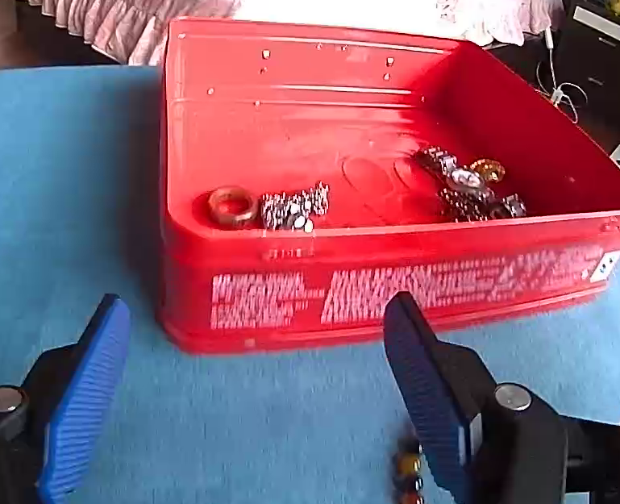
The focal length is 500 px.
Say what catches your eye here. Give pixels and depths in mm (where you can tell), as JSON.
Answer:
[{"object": "silver watch", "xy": [459, 180], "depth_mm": 315}, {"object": "blue-covered table", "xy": [15, 268], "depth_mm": 210}, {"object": "amber bead bracelet", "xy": [413, 497]}, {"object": "silver chain", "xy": [295, 206]}, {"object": "red tin box", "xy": [378, 296]}, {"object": "brown ring", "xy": [230, 206]}]

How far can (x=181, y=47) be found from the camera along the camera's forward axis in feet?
1.05

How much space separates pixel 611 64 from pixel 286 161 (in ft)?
6.70

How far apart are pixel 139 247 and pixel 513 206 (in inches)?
8.72

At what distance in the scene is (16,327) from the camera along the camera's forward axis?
187 millimetres

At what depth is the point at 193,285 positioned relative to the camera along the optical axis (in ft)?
0.57

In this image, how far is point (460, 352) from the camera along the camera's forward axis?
9.8 centimetres

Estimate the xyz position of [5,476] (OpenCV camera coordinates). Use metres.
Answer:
(-0.039, 0.032, 0.052)

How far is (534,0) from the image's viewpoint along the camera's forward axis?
169.5 cm

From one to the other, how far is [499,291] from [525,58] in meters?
1.96

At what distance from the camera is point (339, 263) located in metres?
0.18

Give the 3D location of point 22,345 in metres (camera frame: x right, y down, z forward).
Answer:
(-0.118, 0.044, 0.182)

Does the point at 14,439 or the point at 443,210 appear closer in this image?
the point at 14,439

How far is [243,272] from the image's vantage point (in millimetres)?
170

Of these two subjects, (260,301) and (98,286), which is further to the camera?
(98,286)

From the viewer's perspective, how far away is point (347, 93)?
380 millimetres

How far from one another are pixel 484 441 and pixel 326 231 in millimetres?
101

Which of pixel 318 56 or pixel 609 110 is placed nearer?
pixel 318 56
